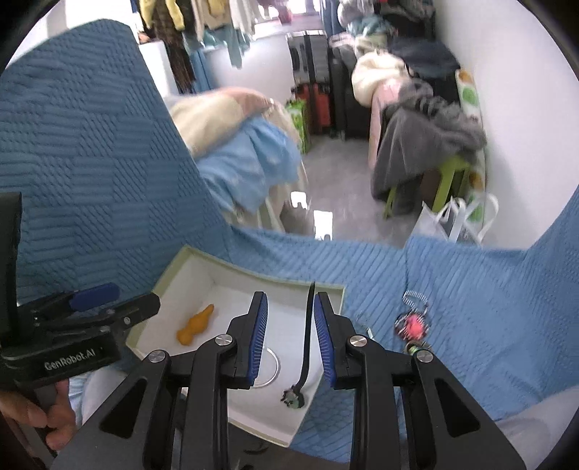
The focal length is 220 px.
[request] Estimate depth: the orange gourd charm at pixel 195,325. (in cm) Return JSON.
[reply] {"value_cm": 32.5}
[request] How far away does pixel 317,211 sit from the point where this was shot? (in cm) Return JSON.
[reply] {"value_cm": 106.7}
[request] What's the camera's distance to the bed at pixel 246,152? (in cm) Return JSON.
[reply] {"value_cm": 50.8}
